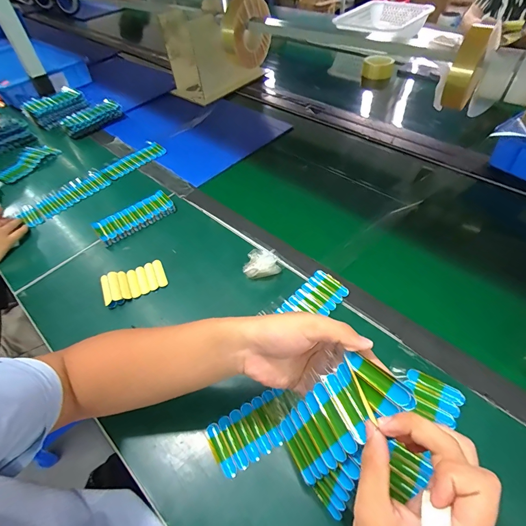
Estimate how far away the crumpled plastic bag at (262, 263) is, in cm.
54.7
